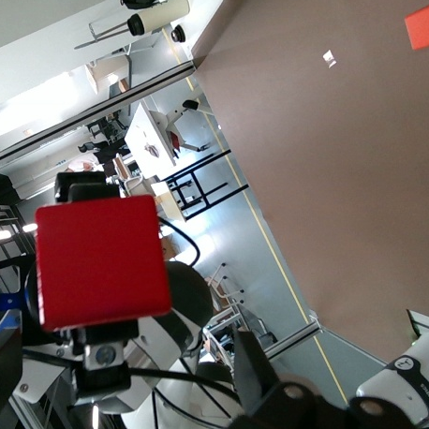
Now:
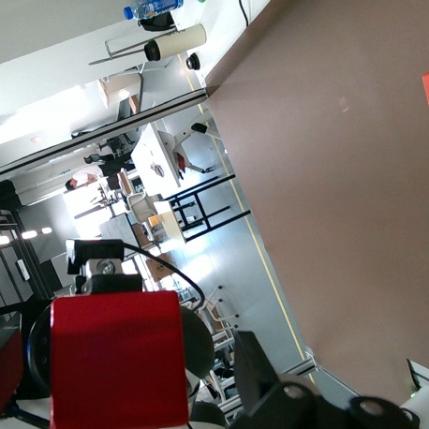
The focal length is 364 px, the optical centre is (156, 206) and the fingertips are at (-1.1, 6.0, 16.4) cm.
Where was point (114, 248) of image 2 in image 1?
[97, 178]
